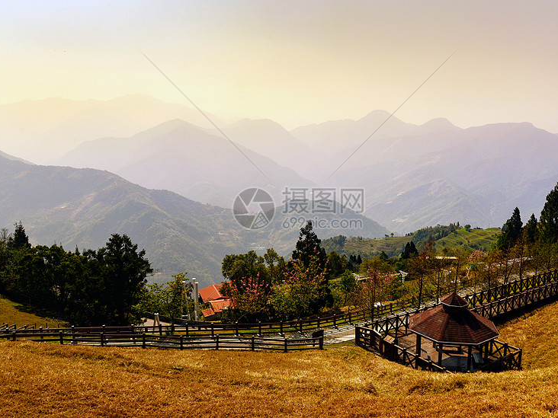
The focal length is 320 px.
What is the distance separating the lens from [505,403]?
951 centimetres

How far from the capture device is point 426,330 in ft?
56.3

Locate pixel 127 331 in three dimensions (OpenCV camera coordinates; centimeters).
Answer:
(-1095, 900, 2405)

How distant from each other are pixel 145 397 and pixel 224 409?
10.5 ft

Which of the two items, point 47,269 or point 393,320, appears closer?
point 393,320

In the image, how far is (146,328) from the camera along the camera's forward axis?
23.4 meters

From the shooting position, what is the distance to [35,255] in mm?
50270

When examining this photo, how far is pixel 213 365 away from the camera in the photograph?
54.6 ft

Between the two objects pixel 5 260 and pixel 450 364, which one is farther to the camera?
pixel 5 260

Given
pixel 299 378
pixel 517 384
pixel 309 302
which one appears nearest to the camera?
pixel 517 384

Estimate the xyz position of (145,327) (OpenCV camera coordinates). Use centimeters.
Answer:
(-889, 801, 2203)

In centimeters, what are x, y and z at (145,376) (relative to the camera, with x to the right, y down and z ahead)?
(-582, 743, 1449)

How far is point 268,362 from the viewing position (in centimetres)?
1773

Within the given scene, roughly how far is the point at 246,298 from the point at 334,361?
15.3 m

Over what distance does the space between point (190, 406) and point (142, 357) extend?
654 centimetres

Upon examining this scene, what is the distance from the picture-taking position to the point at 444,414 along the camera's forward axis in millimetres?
9707

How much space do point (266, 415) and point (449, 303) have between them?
11.8 m

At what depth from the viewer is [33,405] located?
1153 centimetres

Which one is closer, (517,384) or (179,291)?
(517,384)

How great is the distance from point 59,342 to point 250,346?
39.6ft

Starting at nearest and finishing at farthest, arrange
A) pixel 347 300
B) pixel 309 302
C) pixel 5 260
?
pixel 309 302, pixel 347 300, pixel 5 260

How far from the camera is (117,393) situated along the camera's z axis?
500 inches

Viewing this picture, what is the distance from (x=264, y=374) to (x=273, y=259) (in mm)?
36729
